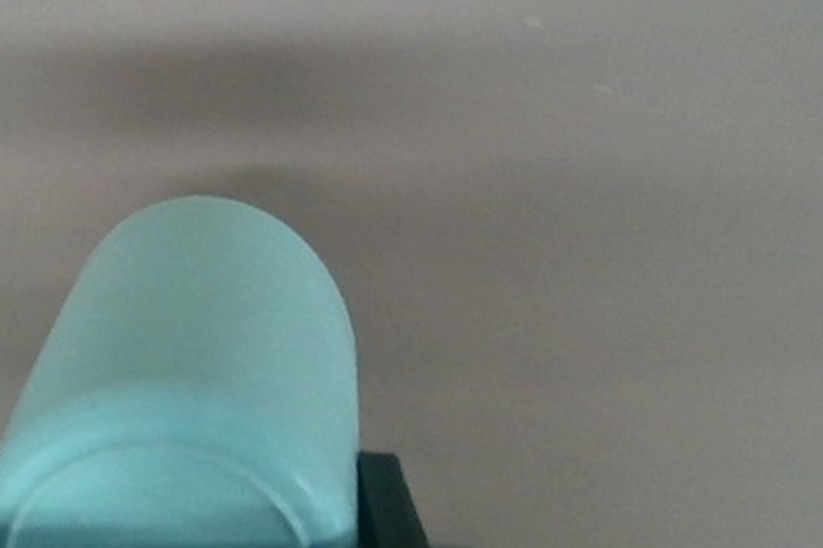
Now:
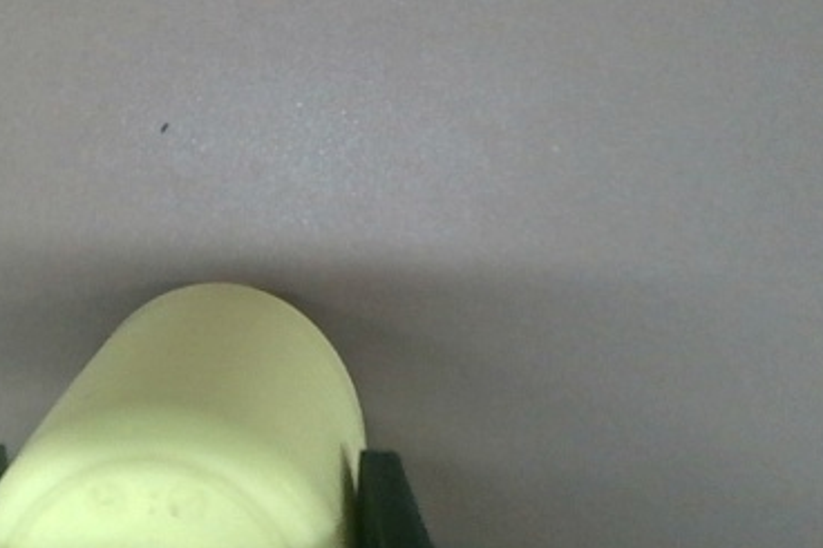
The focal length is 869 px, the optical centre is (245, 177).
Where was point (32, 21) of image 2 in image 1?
out of view
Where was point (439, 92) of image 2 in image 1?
out of view
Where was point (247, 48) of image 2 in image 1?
out of view
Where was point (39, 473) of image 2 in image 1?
moved
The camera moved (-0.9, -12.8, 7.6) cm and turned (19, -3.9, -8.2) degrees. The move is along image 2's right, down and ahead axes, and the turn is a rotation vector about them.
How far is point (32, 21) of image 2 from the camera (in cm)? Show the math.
Same point in image 1: out of view, so can't triangulate
Depth by eye ≈ 21.8 cm
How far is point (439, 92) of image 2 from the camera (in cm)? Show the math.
Same point in image 1: out of view, so can't triangulate
Depth by eye ≈ 20.9 cm
